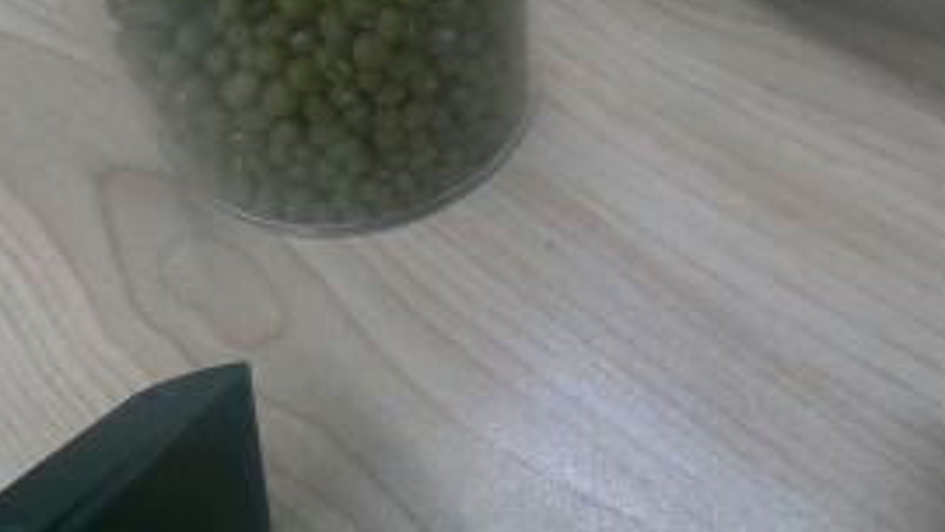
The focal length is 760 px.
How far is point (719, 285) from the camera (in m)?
0.110
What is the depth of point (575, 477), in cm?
9.8
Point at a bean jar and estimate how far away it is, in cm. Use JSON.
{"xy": [323, 33], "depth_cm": 8.9}
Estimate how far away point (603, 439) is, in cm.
10.0
